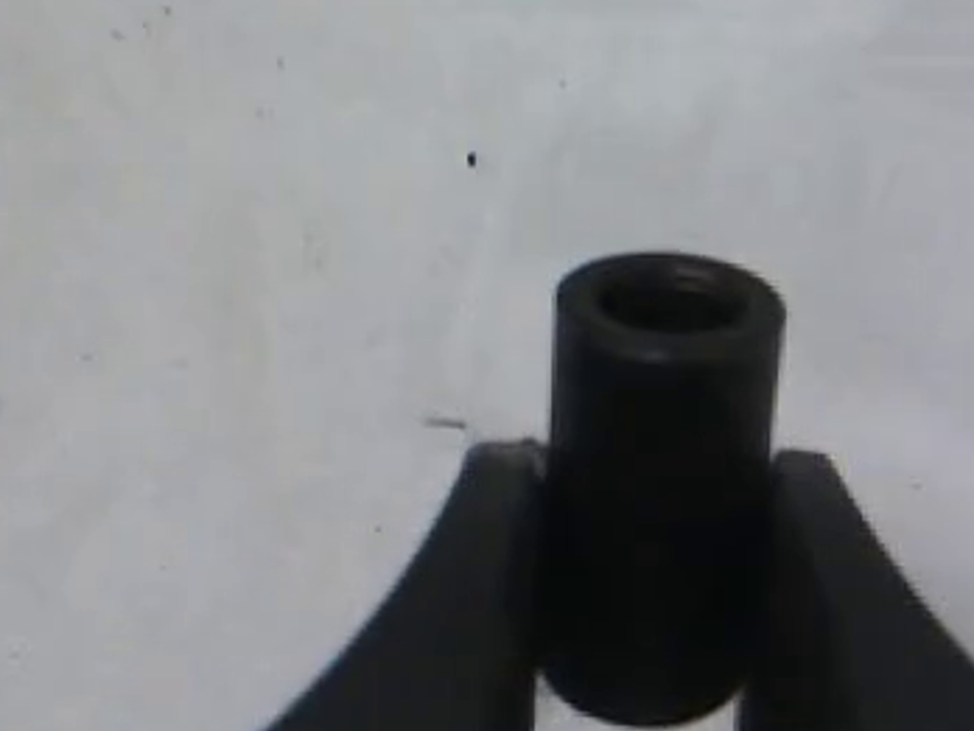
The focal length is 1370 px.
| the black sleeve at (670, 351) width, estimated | 1.7 centimetres |
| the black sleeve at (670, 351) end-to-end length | 3.9 centimetres |
